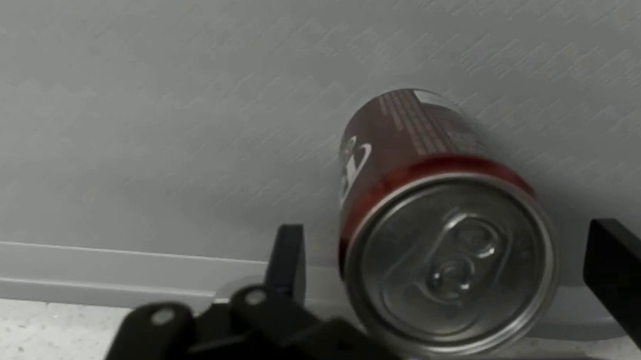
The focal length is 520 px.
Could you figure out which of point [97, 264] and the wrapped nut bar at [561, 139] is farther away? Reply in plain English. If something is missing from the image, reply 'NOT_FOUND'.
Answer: NOT_FOUND
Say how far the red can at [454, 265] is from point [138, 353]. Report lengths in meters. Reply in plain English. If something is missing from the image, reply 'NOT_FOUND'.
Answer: The segment joining the red can at [454, 265] and point [138, 353] has a length of 0.074 m.
